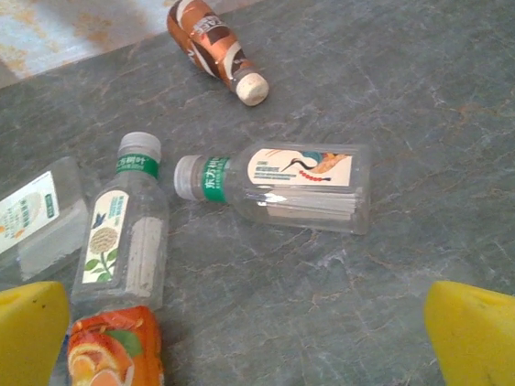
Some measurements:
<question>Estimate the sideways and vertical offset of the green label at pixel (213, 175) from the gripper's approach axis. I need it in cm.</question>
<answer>2.6 centimetres to the left / 6.6 centimetres down</answer>
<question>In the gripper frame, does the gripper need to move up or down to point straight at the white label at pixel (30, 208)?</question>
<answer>down</answer>
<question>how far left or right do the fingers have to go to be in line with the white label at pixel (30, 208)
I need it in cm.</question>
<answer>20.1 centimetres to the left</answer>
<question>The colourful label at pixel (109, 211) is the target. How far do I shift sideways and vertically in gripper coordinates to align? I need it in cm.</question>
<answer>11.1 centimetres to the left / 9.2 centimetres down</answer>
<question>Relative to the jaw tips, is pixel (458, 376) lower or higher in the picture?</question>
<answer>lower</answer>
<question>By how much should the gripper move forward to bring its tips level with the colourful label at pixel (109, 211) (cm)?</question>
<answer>17.8 centimetres</answer>
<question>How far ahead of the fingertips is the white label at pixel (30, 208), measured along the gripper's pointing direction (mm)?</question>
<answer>213 millimetres</answer>
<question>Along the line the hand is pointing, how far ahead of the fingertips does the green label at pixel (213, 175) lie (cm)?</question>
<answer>19.4 centimetres</answer>
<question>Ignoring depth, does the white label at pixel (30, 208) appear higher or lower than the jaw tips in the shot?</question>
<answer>higher</answer>
